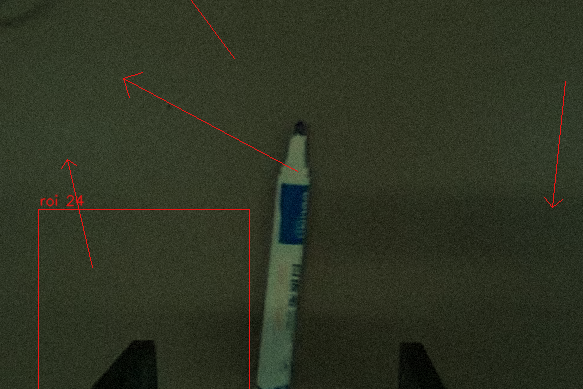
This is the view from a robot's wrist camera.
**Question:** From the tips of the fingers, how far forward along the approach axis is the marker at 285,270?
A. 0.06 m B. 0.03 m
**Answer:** A

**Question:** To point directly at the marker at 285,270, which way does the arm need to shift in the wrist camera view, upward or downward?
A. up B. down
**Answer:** A

